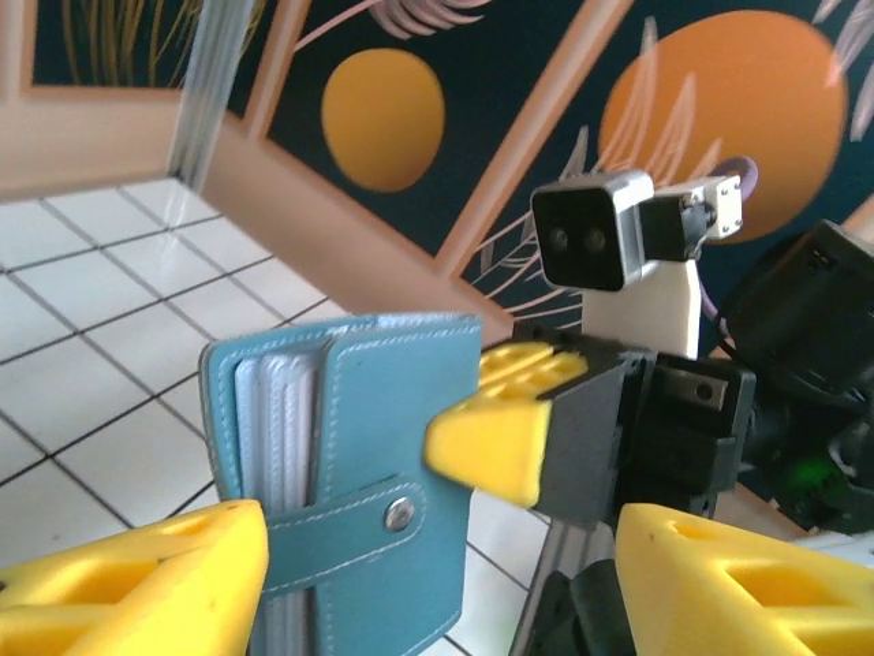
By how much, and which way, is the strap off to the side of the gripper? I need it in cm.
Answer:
Left by 3.1 cm
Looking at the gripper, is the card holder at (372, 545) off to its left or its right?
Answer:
Left
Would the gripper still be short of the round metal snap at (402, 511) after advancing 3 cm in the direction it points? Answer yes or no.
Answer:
Yes
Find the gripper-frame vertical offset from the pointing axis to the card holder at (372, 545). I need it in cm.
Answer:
Down by 4.6 cm
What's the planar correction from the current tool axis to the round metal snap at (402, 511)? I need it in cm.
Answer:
Left by 1.1 cm, down by 4.0 cm
